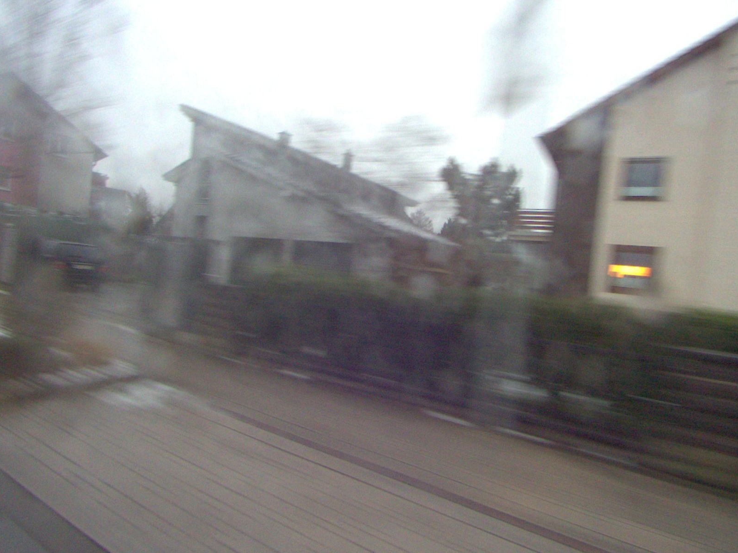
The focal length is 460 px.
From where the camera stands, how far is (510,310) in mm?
4637

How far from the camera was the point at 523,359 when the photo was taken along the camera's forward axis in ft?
16.7

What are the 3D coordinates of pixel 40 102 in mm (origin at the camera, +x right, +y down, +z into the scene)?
(-3599, -1833, 5028)

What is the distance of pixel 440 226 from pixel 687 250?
9181 millimetres

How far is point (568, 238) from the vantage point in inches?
614

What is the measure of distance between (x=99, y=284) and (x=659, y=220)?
58.0 feet

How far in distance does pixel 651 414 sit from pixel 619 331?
0.83 m

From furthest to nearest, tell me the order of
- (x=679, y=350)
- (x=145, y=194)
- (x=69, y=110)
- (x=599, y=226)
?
(x=145, y=194) → (x=599, y=226) → (x=69, y=110) → (x=679, y=350)

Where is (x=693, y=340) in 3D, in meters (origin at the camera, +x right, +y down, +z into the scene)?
(3.15, 0.60, 4.41)

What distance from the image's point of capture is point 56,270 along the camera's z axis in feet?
43.5

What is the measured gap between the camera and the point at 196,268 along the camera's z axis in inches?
284

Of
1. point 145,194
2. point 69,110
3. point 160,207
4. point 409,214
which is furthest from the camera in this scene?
point 145,194

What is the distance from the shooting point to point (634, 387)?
14.9 feet

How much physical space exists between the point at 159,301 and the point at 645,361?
714cm

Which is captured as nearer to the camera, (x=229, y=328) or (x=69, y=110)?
(x=69, y=110)

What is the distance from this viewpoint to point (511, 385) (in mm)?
5216

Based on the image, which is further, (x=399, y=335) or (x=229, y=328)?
(x=229, y=328)

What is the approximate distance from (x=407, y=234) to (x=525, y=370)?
497 centimetres

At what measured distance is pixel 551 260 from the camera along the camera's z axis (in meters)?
15.8

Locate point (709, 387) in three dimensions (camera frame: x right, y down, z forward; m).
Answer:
(2.90, 0.92, 3.87)

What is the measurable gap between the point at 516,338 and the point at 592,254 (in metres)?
11.9

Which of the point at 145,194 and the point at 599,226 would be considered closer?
the point at 599,226

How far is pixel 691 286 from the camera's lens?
1392 centimetres
